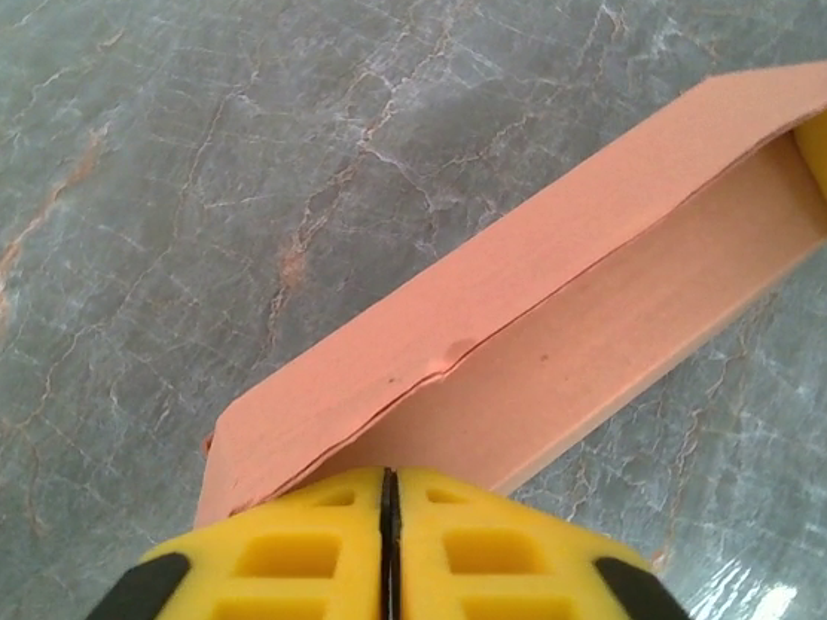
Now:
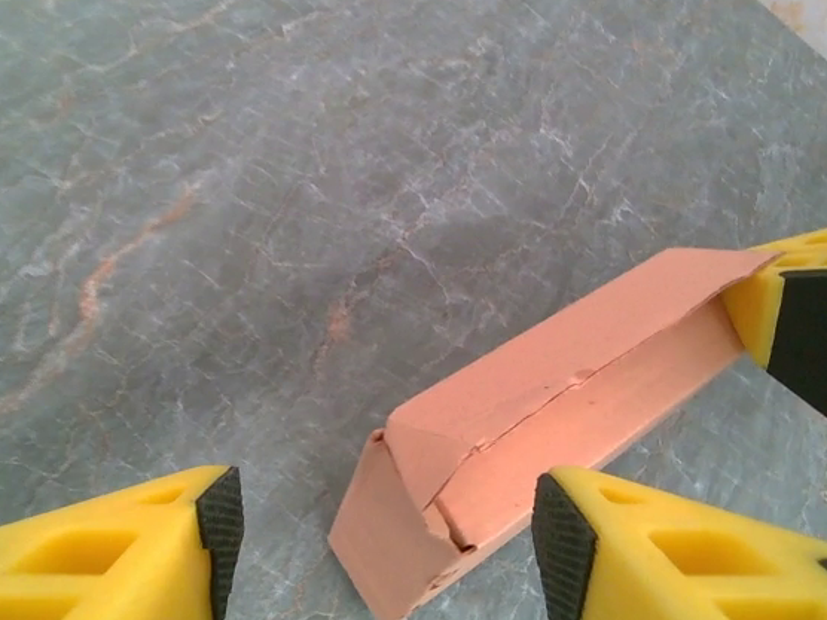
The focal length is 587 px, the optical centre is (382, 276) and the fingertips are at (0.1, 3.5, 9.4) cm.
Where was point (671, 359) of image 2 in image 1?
[698, 261]
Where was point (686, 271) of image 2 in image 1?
[720, 115]
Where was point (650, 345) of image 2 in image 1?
[655, 249]
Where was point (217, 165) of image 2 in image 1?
[126, 99]
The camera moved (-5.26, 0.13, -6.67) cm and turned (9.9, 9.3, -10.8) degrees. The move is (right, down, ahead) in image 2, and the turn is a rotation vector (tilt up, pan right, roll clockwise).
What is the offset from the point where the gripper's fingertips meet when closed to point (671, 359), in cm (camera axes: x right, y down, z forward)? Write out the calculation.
Match in image 1: (698, 261)
Lens distortion: small
Without the rotation = (698, 261) rotated by (-9.9, -9.3, 10.8) degrees = (577, 408)
Disparity in x = 577 − 671 = -94 px
Pixels from centre = 577 − 382 = 195 px
Depth = (focal length × move right − pixels from centre × move ahead) / disparity = (587 × (-5.26) − 195 × (-6.67)) / (-94) = (-3087.62 − (-1300.65)) / (-94) = -1786.97 / (-94) = 19.0 cm
Right of the camera = (x − centre x) × depth / focal length = (671 − 382) × 19.0 / 587 = 9.4 cm
Down from the camera = (y − centre y) × depth / focal length = (359 − 276) × 19.0 / 587 = 2.7 cm
Offset = (right, down, depth) − fingertips = (9.4, 2.7, 19.0) − (0.1, 3.5, 9.4) = (9.3, -0.8, 9.6) cm
If I closed now, would that point be between the fingertips? no
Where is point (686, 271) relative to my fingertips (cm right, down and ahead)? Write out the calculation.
Match in image 1: (720, 115)
Lens distortion: small
Without the rotation = (720, 115) rotated by (-9.9, -9.3, 10.8) degrees = (610, 278)
Disparity in x = 610 − 686 = -76 px
Pixels from centre = 610 − 382 = 228 px
Depth = (focal length × move right − pixels from centre × move ahead) / disparity = (587 × (-5.26) − 228 × (-6.67)) / (-76) = (-3087.62 − (-1520.76)) / (-76) = -1566.86 / (-76) = 20.6 cm
Right of the camera = (x − centre x) × depth / focal length = (686 − 382) × 20.6 / 587 = 10.7 cm
Down from the camera = (y − centre y) × depth / focal length = (271 − 276) × 20.6 / 587 = -0.2 cm
Offset = (right, down, depth) − fingertips = (10.7, -0.2, 20.6) − (0.1, 3.5, 9.4) = (10.6, -3.7, 11.2) cm
If I closed now, would that point be between the fingertips? no
